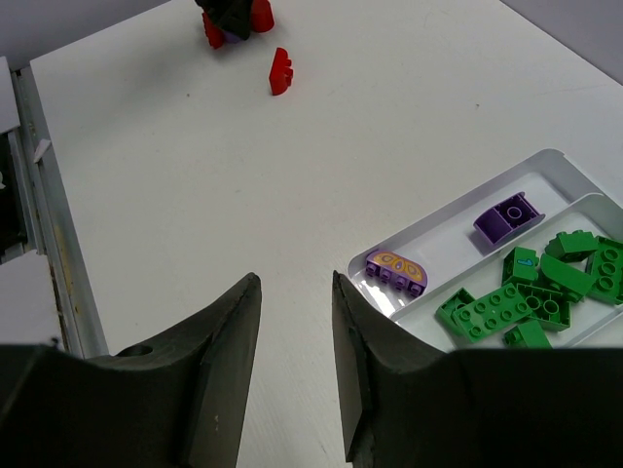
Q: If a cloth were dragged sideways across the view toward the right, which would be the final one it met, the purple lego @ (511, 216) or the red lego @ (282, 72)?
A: the purple lego
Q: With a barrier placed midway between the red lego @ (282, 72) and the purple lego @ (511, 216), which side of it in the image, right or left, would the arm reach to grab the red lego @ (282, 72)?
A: left
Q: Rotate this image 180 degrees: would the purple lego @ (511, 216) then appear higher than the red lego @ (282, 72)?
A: yes
